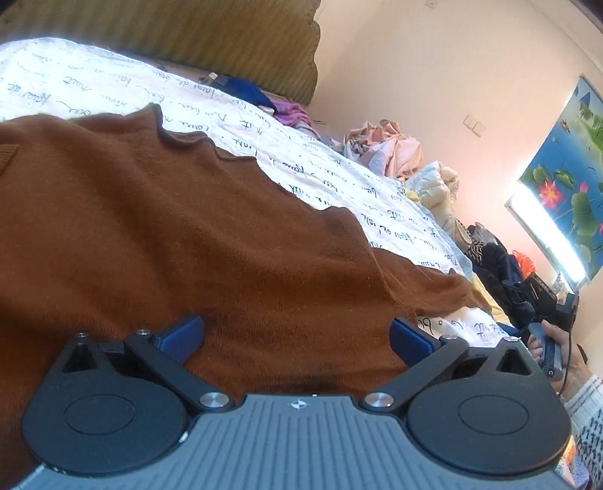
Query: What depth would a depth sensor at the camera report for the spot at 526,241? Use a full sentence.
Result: In camera coordinates, the spot at 526,241 has a depth of 65.2 inches.
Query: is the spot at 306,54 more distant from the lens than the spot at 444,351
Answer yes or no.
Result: yes
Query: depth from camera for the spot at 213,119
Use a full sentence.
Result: The range from the camera to the spot at 213,119 is 14.3 inches.
